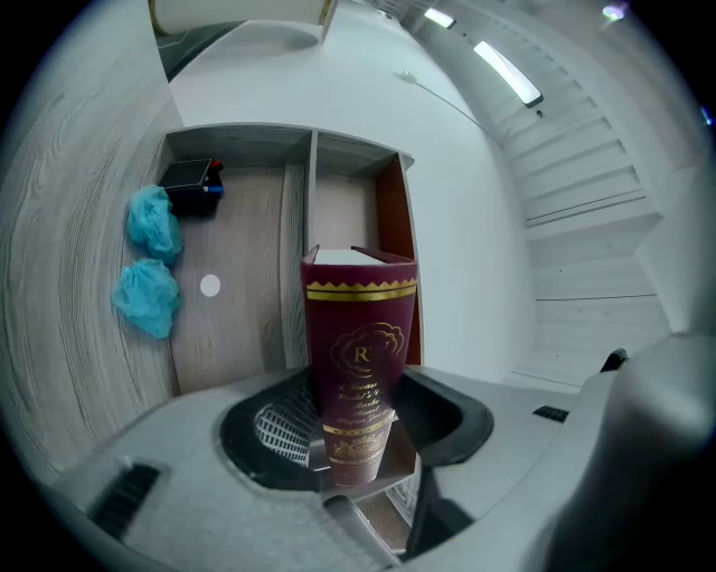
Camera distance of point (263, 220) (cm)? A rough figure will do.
about 35 cm
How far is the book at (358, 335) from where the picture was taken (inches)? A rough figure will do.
about 2 in
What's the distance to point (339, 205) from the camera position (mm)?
about 428 mm
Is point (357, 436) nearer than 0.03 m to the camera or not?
no
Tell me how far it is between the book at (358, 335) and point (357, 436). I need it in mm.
about 69 mm
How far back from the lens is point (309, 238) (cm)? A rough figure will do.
about 26 cm
